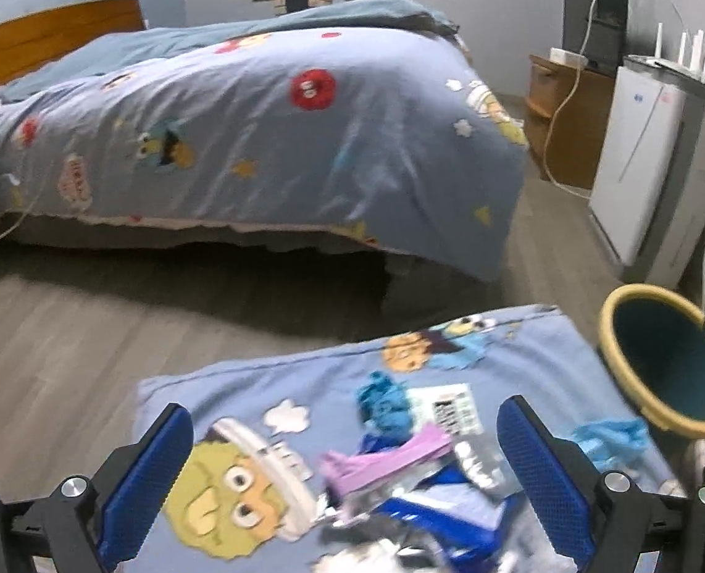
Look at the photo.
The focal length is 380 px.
<question>Range to the point at column 392, row 239, in inches?</question>
<answer>24.5 in.</answer>
<question>Range to the point at column 161, row 291, in inches?</question>
<answer>33.8 in.</answer>
<question>Range to the point at column 22, row 284, in inches?</question>
<answer>35.2 in.</answer>
<question>Range to the point at column 337, row 494, in inches?</question>
<answer>9.9 in.</answer>
<question>Range to the point at column 152, row 199, in inches?</question>
<answer>28.0 in.</answer>
<question>Range to the point at column 278, row 530, in inches?</question>
<answer>10.5 in.</answer>
<question>what is distance of the point at column 69, row 313 to the camera
Use inches.</question>
<answer>31.4 in.</answer>
<question>Measure the point at column 337, row 494 to the point at column 161, row 291, straight line. Use inches.</question>
<answer>30.6 in.</answer>
